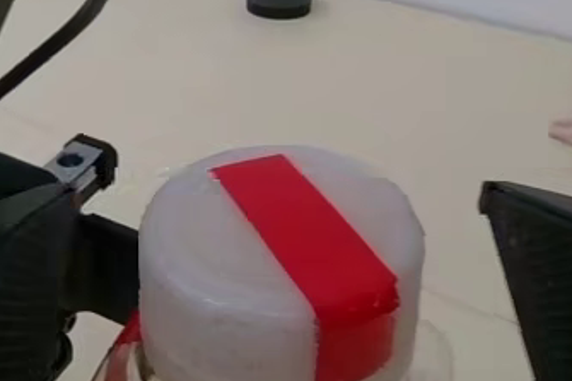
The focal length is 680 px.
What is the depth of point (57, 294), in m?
0.09
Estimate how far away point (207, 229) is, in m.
0.09
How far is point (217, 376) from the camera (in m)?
0.09
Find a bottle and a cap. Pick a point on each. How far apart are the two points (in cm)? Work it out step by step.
Bottle: at (275, 371), depth ≈ 8.5 cm
Cap: at (282, 252), depth ≈ 9.0 cm
Difference across the image ≈ 1.4 cm
Depth difference = 9.0 − 8.5 = 0.5 cm
Straight-line distance = √(difference across the image² + depth difference²) = √(1.4² + 0.5²) = 1.5 cm
